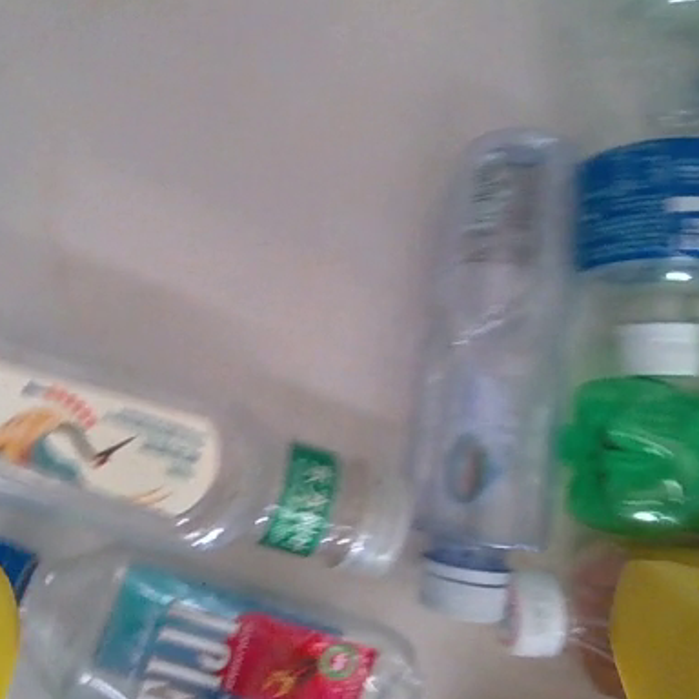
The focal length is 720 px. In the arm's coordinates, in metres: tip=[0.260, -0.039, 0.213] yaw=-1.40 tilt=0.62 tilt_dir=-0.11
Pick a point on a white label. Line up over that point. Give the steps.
White label: at (141, 452)
Where the gripper would land: (228, 504)
Gap right in the image: about -0.028 m
Gap up in the image: about 0.017 m
Image right, in the arm's axes = (cos(yaw), sin(yaw)) = (cos(-1.40), sin(-1.40)) = (0.170, -0.985)
Image up, in the arm's axes = (-sin(yaw), cos(yaw)) = (0.985, 0.170)
Move = gap right * image right + gap up * image up = -0.028 * (0.170, -0.985) + 0.017 * (0.985, 0.170) = (0.012, 0.030) m
Goal = tip + move = (0.260, -0.039) + (0.012, 0.030) = (0.272, -0.009) m
Distance to move = sqrt(0.012^2 + 0.030^2) = 0.032 m
Lined up to begin with (within 0.02 m)? 0.032 >= 0.02, so no
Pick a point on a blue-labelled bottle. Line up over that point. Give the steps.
Blue-labelled bottle: at (501, 293)
Where the gripper would land: (228, 504)
Gap right in the image: about 0.096 m
Gap up in the image: about 0.071 m
Image right, in the arm's axes = (cos(yaw), sin(yaw)) = (cos(-1.40), sin(-1.40)) = (0.170, -0.985)
Image up, in the arm's axes = (-sin(yaw), cos(yaw)) = (0.985, 0.170)
Move = gap right * image right + gap up * image up = 0.096 * (0.170, -0.985) + 0.071 * (0.985, 0.170) = (0.086, -0.082) m
Goal = tip + move = (0.260, -0.039) + (0.086, -0.082) = (0.346, -0.121) m
Distance to move = sqrt(0.086^2 + (-0.082)^2) = 0.119 m
Lined up to begin with (within 0.02 m)? 0.119 >= 0.02, so no
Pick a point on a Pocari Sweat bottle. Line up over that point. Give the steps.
Pocari Sweat bottle: at (661, 233)
Where the gripper would land: (228, 504)
Gap right in the image: about 0.158 m
Gap up in the image: about 0.093 m
Image right, in the arm's axes = (cos(yaw), sin(yaw)) = (cos(-1.40), sin(-1.40)) = (0.170, -0.985)
Image up, in the arm's axes = (-sin(yaw), cos(yaw)) = (0.985, 0.170)
Move = gap right * image right + gap up * image up = 0.158 * (0.170, -0.985) + 0.093 * (0.985, 0.170) = (0.118, -0.140) m
Goal = tip + move = (0.260, -0.039) + (0.118, -0.140) = (0.378, -0.179) m
Distance to move = sqrt(0.118^2 + (-0.140)^2) = 0.183 m
Lined up to begin with (within 0.02 m)? 0.183 >= 0.02, so no
